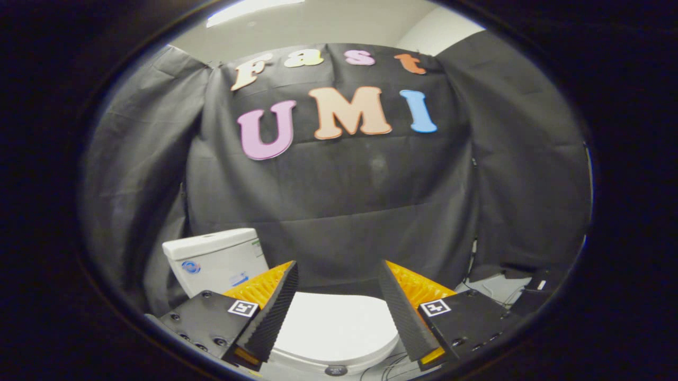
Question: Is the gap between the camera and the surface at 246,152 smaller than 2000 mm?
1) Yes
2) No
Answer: 1) Yes

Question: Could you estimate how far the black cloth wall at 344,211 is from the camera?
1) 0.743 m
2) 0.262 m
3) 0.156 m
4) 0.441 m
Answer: 1) 0.743 m

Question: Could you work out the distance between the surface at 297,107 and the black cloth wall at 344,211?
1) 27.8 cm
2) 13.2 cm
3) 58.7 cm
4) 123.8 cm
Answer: 3) 58.7 cm

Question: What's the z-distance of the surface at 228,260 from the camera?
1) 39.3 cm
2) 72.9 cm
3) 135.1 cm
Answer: 1) 39.3 cm

